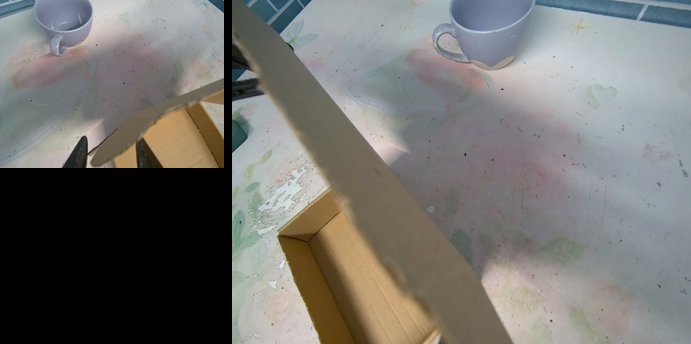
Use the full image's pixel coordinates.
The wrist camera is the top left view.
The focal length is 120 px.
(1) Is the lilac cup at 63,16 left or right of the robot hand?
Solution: Left
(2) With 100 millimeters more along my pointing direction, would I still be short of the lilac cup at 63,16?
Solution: Yes
